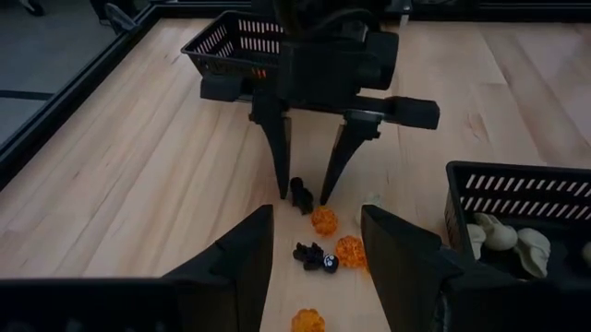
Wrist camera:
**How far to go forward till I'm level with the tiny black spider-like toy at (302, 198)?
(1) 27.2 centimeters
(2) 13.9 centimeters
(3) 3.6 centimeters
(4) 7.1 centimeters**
(2)

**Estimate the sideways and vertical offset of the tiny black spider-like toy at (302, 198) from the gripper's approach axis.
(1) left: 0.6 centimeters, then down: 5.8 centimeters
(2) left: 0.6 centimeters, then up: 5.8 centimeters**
(1)

